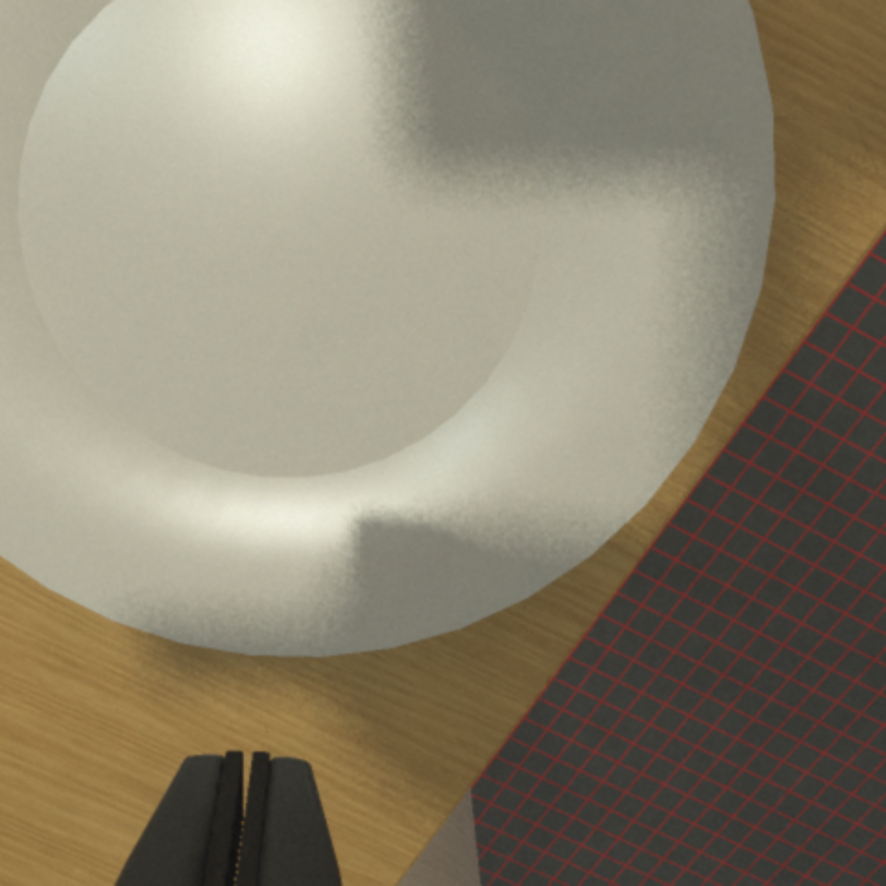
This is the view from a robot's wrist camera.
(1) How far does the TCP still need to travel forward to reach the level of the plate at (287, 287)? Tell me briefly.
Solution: The plate: 0.112 m.
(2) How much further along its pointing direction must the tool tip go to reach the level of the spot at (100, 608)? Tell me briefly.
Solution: 0.104 m.
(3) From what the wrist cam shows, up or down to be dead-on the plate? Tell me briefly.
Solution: Up, as the camera sees it.
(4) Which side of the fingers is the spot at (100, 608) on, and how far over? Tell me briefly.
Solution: My estimate is 0.046 m left.
